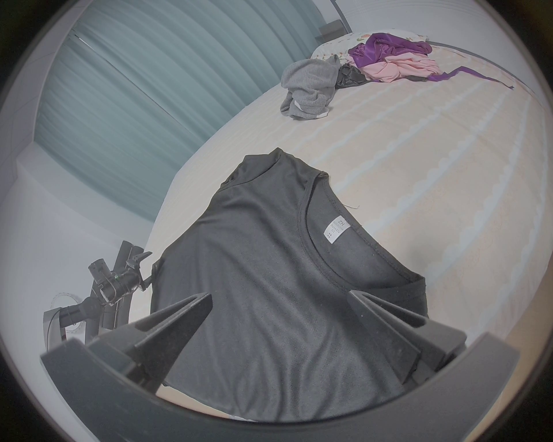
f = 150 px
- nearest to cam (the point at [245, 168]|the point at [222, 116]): The point at [245, 168]
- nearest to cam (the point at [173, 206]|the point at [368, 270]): The point at [368, 270]
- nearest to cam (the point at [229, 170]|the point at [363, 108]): The point at [363, 108]
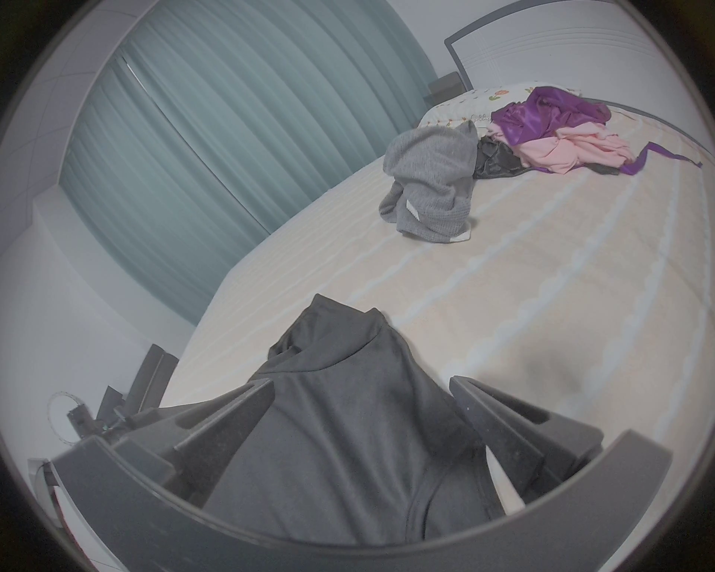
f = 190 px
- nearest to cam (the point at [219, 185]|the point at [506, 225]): The point at [506, 225]
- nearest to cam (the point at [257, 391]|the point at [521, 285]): The point at [257, 391]
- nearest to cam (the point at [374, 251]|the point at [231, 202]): The point at [374, 251]
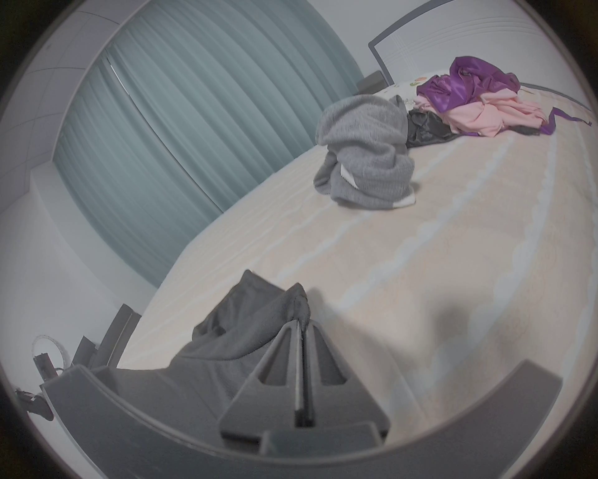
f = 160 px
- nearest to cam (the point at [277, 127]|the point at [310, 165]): The point at [310, 165]
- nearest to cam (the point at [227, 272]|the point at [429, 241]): The point at [429, 241]
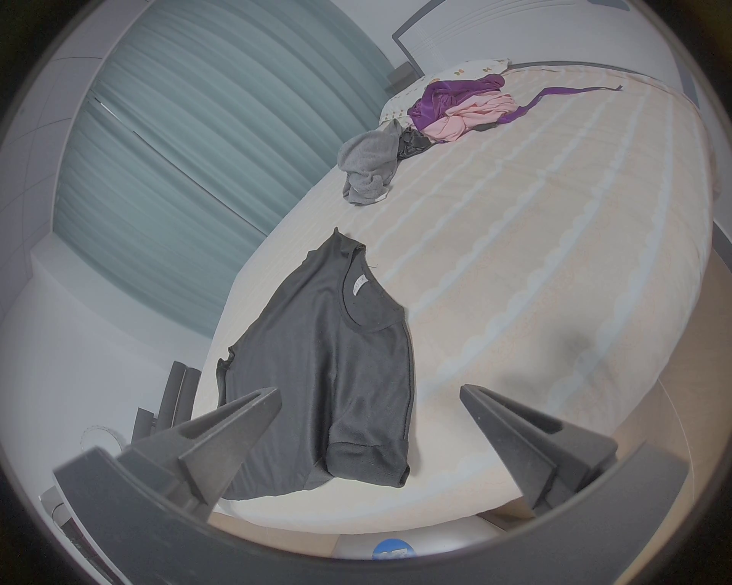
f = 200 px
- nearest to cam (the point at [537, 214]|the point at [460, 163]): The point at [537, 214]
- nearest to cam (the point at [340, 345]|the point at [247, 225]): The point at [340, 345]
